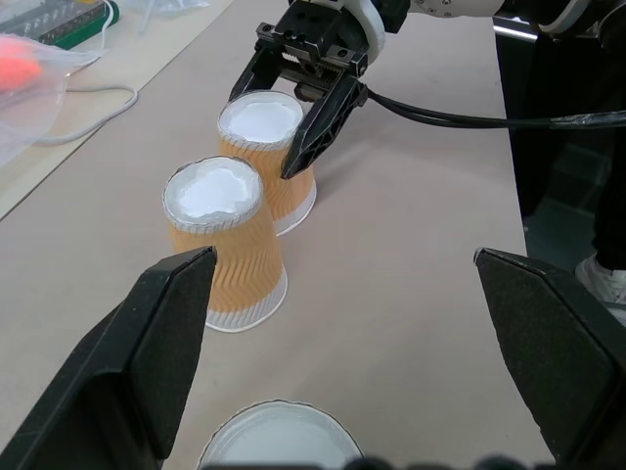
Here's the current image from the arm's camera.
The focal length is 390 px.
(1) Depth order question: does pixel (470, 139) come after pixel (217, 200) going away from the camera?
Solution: Yes
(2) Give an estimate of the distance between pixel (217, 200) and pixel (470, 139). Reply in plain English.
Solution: About 27.2 cm apart.
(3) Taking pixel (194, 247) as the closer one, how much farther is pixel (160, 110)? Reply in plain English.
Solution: Looks like 21.2 cm.
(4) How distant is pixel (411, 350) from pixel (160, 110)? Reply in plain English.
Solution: Roughly 34.5 cm.
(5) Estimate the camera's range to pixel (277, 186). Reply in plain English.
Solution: Around 25.1 cm.
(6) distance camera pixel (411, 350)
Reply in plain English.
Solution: It's about 23.0 cm away.
